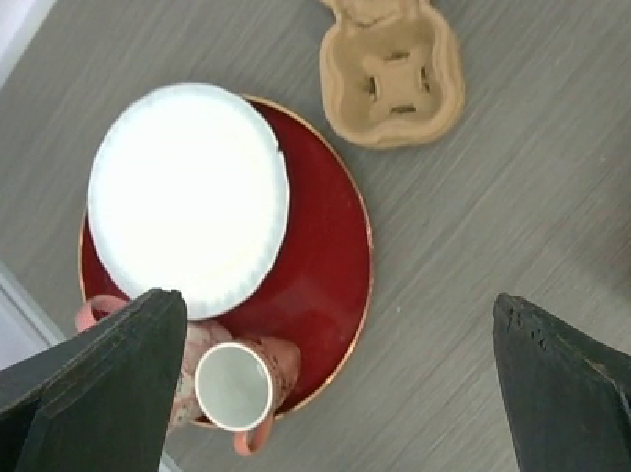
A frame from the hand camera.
the lid @ (x=187, y=182) camera range	57 cm
forward gap from the jaw tips along the gripper's pointing direction to the red plate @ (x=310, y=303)	21 cm
L/R offset from the jaws to the red plate	left by 3 cm
